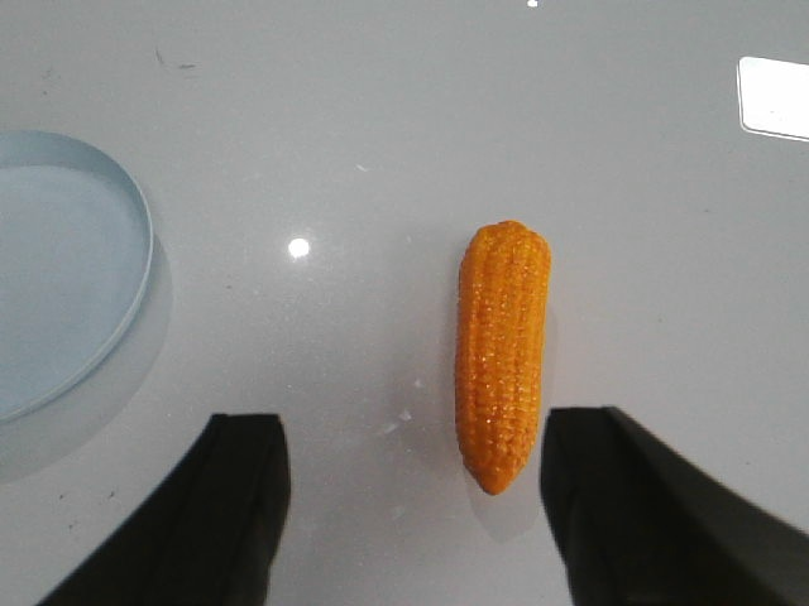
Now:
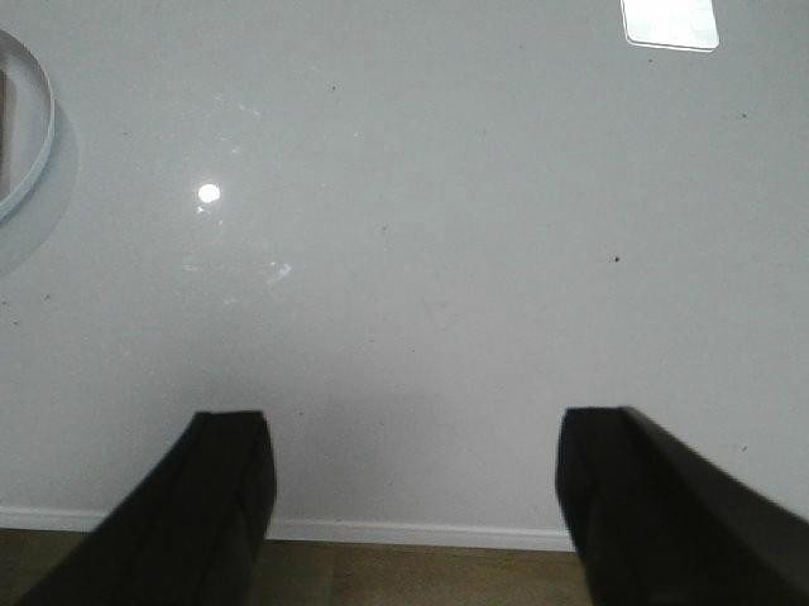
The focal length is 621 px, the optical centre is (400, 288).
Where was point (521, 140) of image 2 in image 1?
[705, 332]
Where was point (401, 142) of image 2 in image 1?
[550, 321]
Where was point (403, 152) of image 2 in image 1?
[553, 334]
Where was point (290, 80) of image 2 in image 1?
[421, 231]
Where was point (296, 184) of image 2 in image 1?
[419, 367]
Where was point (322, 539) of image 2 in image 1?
out of view
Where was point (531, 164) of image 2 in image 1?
[719, 366]
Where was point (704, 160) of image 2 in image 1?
out of view
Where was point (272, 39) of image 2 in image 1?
[404, 180]
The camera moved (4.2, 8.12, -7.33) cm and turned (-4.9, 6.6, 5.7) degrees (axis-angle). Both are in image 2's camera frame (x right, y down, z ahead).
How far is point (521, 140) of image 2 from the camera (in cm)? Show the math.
Match in image 1: (705, 332)
Lens distortion: small
With the camera's turn undone = (705, 332) rotated by (4.9, -6.6, -5.7) degrees = (621, 252)
Disparity in y = 252 - 140 = 112 px
Pixels from centre = 252 - 288 = -36 px
Depth = (focal length · move down - pixels from centre · move ahead) / disparity = (621 · 8.12 - (-36) · (-7.33)) / 112 = (5042.52 - 263.88) / 112 = 4778.64 / 112 = 42.7 cm
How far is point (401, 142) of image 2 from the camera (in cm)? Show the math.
Match in image 1: (550, 321)
Lens distortion: small
With the camera's turn undone = (550, 321) rotated by (4.9, -6.6, -5.7) degrees = (476, 257)
Disparity in y = 257 - 142 = 115 px
Pixels from centre = 257 - 288 = -31 px
Depth = (focal length · move down - pixels from centre · move ahead) / disparity = (621 · 8.12 - (-31) · (-7.33)) / 115 = (5042.52 - 227.23) / 115 = 4815.29 / 115 = 41.9 cm
